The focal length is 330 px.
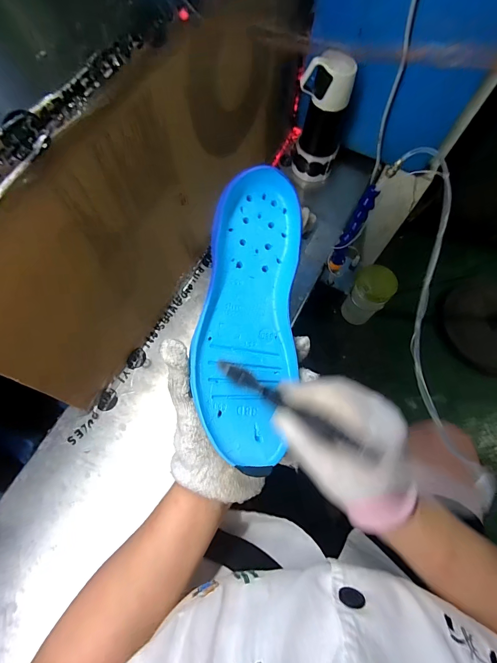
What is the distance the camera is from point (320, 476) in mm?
245

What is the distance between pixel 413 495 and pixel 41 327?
384 mm

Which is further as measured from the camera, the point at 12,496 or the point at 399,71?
the point at 399,71

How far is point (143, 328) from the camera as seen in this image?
0.518 m

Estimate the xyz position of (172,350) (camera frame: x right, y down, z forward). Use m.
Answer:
(-0.066, 0.017, 0.286)

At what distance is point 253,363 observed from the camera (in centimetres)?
30.3

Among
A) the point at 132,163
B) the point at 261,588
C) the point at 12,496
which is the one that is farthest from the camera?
the point at 12,496

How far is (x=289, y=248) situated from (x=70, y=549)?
18.60 inches

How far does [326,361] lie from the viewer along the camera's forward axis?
1220 millimetres

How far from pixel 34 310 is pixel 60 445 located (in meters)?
0.229

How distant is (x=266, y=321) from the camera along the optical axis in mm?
307

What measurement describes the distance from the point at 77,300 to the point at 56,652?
0.311m

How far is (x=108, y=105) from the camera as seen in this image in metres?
0.289

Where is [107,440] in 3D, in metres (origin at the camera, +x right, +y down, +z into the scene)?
(-0.204, 0.157, 0.478)

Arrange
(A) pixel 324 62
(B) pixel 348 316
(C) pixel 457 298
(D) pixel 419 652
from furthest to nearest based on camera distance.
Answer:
(C) pixel 457 298 → (B) pixel 348 316 → (A) pixel 324 62 → (D) pixel 419 652

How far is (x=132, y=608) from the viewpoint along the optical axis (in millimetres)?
258

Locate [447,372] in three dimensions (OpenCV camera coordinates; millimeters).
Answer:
(738, 153, 1227)

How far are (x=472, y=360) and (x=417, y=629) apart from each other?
131.0 centimetres

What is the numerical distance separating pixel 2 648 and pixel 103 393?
1.018ft

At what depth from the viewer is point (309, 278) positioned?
59.7cm

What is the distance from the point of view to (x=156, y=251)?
1.517 feet

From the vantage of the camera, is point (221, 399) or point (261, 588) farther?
point (221, 399)

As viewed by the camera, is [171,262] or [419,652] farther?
[171,262]
